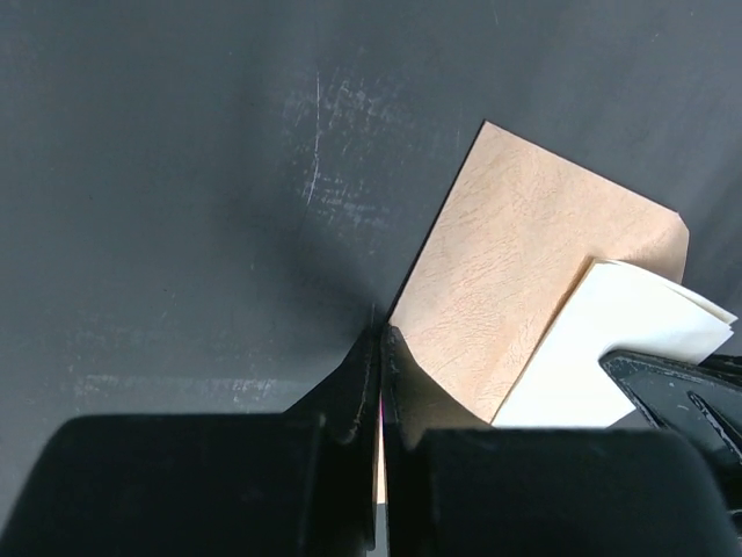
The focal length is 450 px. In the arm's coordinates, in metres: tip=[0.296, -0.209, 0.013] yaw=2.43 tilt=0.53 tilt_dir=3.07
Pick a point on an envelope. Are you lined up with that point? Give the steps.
Envelope: pixel (510, 267)
Where the gripper would land: (378, 335)
Gap right in the picture ≈ 0.051 m
Gap up in the picture ≈ 0.013 m
Picture right, in the arm's axes = (cos(yaw), sin(yaw)) = (cos(2.43), sin(2.43)) = (-0.757, 0.653)
Picture up, in the arm's axes = (-sin(yaw), cos(yaw)) = (-0.653, -0.757)
Move = gap right * picture right + gap up * picture up = 0.051 * (-0.757, 0.653) + 0.013 * (-0.653, -0.757) = (-0.047, 0.023) m
Target = tip + move = (0.296, -0.209) + (-0.047, 0.023) = (0.249, -0.186) m
Length of the move = sqrt((-0.047)^2 + 0.023^2) = 0.052 m
Lined up (within 0.02 m)? 0.052 >= 0.02, so no
